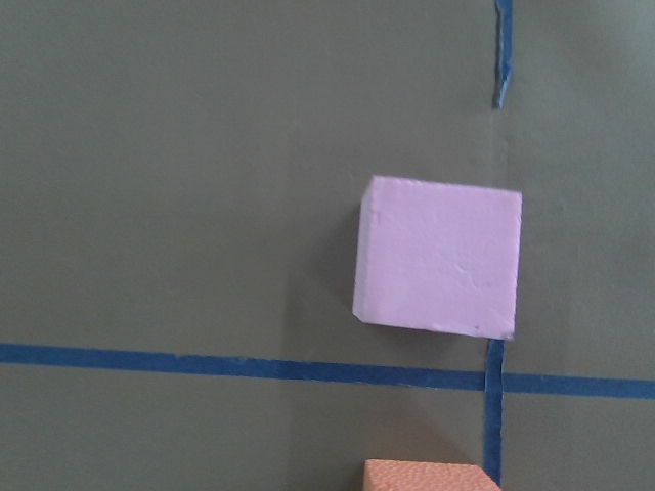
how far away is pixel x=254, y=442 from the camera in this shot 22.6cm
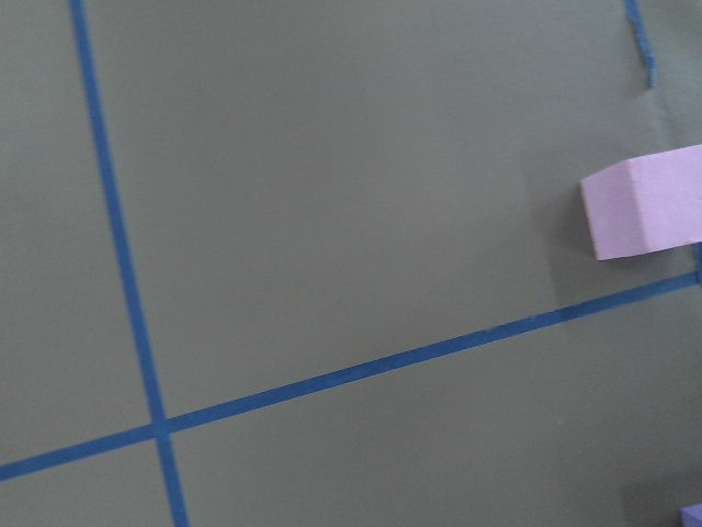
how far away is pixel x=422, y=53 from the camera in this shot 37.8cm
